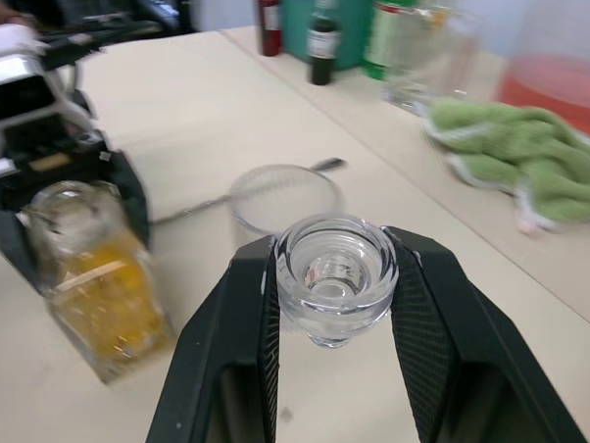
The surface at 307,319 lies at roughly 84 millimeters from the camera.
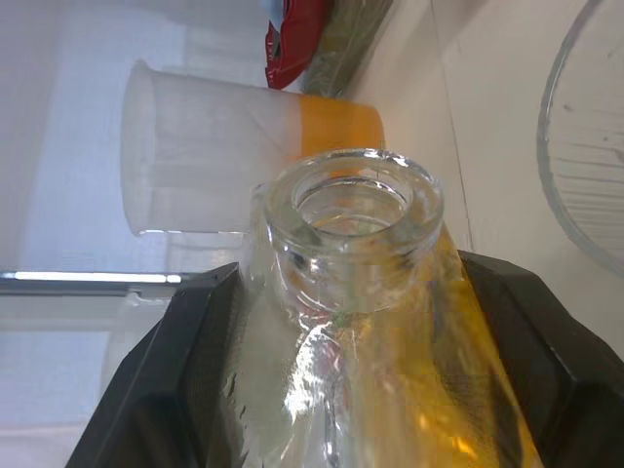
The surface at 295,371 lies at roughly 74 millimeters from the camera.
